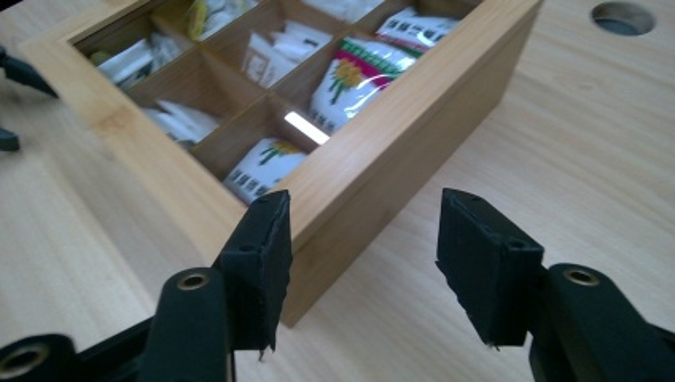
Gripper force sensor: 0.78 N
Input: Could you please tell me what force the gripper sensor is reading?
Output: It reads 0.78 N.
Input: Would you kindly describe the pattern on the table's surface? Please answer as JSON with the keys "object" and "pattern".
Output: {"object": "table", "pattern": "wood grain"}
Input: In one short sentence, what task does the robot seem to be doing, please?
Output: The gripper seems to be approaching the side of the wooden box, perhaps to grasp or move it.
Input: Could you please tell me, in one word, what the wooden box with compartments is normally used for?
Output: Storage
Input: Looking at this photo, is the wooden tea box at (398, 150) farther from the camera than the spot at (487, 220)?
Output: yes
